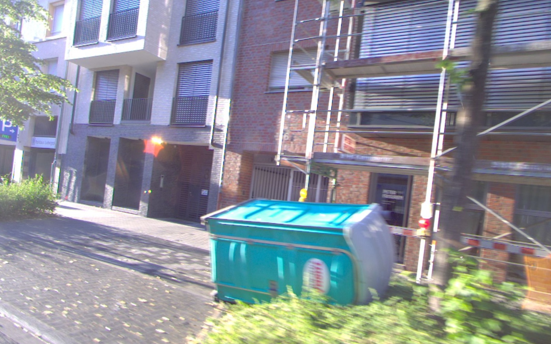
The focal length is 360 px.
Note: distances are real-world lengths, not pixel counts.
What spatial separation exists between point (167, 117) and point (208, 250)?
676cm

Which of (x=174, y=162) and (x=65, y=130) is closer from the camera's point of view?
(x=174, y=162)

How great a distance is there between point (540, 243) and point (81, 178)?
55.1ft

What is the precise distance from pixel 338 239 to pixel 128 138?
13016mm

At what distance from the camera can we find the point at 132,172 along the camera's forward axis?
15316 mm

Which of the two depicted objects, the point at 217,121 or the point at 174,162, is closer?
the point at 217,121

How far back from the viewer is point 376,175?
371 inches

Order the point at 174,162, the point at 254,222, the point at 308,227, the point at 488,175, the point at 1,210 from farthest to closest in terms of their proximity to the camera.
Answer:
the point at 174,162 > the point at 1,210 > the point at 488,175 > the point at 254,222 > the point at 308,227

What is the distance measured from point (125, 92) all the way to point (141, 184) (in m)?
3.66

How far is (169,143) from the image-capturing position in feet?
45.7

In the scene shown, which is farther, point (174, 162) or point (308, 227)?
point (174, 162)

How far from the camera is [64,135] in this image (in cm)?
1719

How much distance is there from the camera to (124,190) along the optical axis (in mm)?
15296

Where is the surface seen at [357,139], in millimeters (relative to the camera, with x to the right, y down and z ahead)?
(2190, -835, 9473)

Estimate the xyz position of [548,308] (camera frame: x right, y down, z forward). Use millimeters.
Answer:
(5113, 2452, 6284)

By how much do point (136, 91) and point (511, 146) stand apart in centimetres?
1394

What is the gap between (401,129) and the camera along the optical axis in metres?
7.93

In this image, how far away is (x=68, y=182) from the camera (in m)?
16.7

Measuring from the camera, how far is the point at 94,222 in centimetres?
1096

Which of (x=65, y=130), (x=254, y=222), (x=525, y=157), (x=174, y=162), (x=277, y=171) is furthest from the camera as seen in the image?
(x=65, y=130)

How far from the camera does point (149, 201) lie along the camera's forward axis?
13.7 meters

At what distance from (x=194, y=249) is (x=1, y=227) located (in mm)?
4403

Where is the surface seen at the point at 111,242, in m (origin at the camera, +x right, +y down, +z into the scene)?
(-3.64, 1.52, 8.13)
